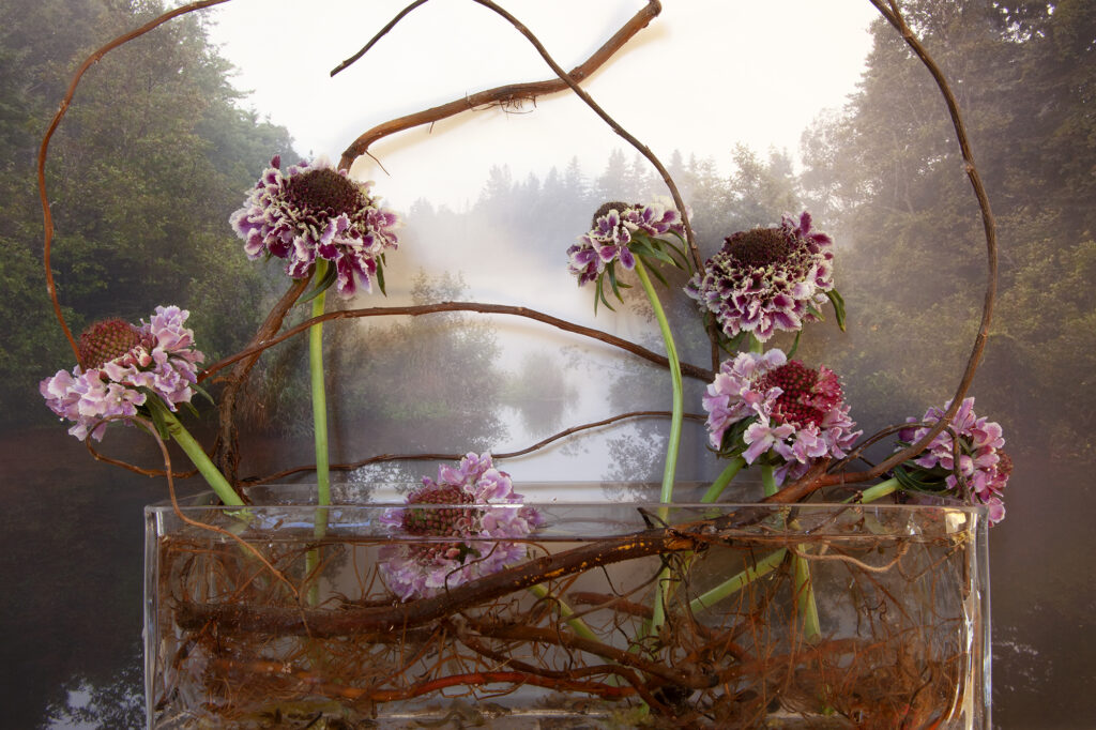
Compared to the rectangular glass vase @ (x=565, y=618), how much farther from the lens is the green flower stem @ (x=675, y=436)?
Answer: approximately 75mm
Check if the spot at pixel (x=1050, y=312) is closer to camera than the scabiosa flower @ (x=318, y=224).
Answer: no
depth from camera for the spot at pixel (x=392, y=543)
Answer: approximately 373mm
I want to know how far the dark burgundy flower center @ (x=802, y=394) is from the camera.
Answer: approximately 400mm
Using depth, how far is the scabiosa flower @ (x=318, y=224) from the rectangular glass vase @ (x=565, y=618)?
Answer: approximately 196mm
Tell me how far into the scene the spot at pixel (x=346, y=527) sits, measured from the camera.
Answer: approximately 379mm
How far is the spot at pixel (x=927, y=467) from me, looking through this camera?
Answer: approximately 421mm
